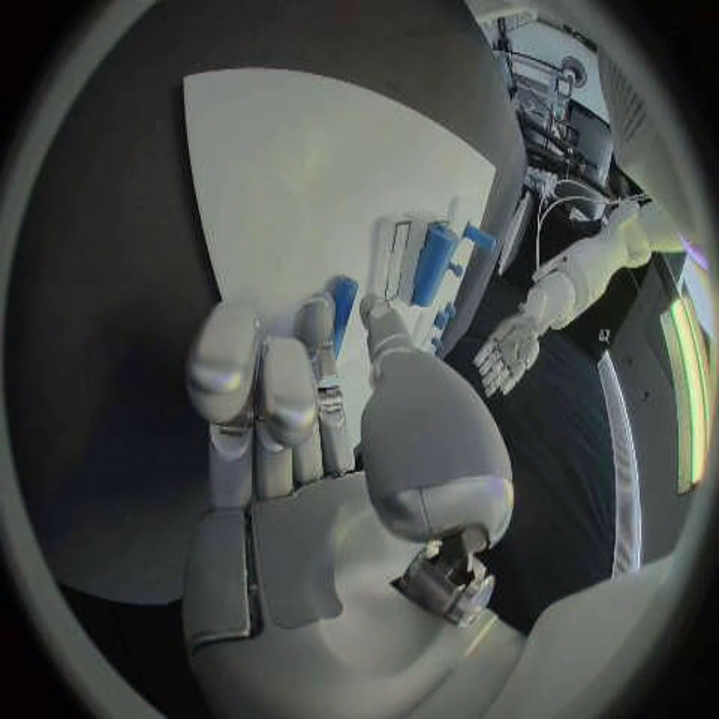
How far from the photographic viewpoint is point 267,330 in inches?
4.35

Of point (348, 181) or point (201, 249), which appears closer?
point (201, 249)

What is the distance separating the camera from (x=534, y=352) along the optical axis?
1.002 ft

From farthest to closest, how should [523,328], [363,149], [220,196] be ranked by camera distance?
[523,328] > [363,149] > [220,196]

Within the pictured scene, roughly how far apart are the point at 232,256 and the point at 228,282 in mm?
10

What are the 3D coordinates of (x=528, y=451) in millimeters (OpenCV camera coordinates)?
(994, 424, 857)

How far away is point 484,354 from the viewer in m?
0.387

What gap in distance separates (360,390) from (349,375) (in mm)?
41

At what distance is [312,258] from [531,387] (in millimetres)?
1663

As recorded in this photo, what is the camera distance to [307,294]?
4.72 inches

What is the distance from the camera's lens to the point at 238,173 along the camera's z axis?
0.200ft

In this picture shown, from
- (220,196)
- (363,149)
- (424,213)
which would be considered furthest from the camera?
(424,213)

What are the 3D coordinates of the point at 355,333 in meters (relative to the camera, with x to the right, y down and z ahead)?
(0.001, -0.019, 0.178)

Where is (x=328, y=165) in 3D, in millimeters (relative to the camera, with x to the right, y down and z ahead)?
(-13, -81, 86)

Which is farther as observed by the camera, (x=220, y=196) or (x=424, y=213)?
(x=424, y=213)

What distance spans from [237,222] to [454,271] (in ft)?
0.809

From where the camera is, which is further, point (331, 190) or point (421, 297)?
point (421, 297)

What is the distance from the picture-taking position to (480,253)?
374 millimetres

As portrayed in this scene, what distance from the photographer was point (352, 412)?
0.261 m

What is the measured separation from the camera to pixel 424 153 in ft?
0.399

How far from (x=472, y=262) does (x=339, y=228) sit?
0.372 metres

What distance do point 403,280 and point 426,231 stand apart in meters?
0.039

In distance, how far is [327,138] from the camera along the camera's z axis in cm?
7.7
